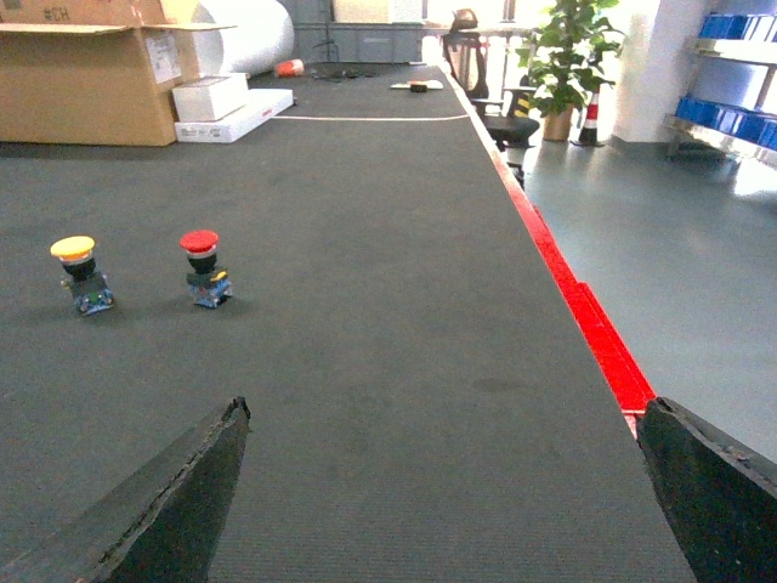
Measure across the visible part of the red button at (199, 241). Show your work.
True span ≈ 3.8 cm
Edges: (180, 241), (217, 241)
Apparent span = 217 - 180 = 37 px
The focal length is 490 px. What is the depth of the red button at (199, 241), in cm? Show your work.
Depth = focal length · true span / apparent span = 490 · 3.8 / 37 = 50.3 cm
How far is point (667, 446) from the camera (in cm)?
8.9
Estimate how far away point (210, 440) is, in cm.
8.3
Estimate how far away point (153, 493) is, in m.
0.071
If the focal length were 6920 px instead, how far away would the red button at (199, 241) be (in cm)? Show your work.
Depth = focal length · true span / apparent span = 6920 · 3.8 / 37 = 710.7 cm
